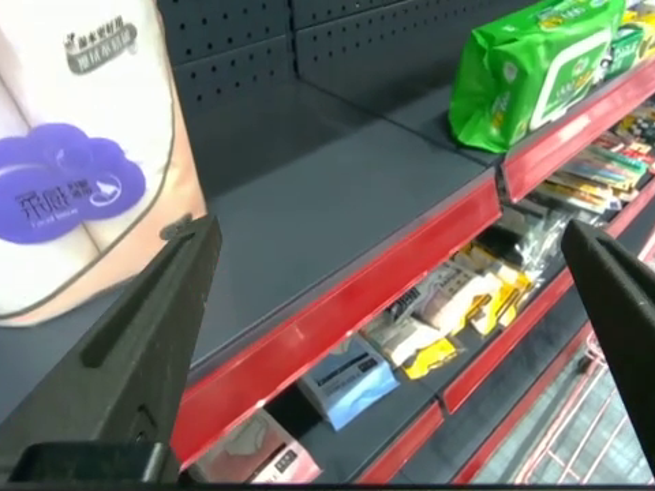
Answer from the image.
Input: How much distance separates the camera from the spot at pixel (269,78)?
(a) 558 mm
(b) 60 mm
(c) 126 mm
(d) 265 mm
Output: (a)
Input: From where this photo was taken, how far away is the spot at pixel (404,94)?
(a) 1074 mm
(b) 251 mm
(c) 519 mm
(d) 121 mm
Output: (c)
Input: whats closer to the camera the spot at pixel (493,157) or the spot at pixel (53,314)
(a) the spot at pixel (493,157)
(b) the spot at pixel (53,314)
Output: (b)
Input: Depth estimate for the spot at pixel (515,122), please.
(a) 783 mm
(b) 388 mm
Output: (b)
